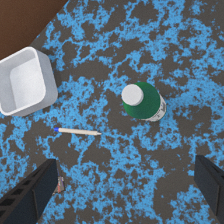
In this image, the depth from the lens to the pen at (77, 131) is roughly 20.8 in.
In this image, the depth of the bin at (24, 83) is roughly 24.2 in.
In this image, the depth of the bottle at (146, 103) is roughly 12.2 in.
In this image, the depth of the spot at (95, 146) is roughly 20.4 in.
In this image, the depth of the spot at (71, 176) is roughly 21.1 in.
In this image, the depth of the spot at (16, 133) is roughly 24.1 in.
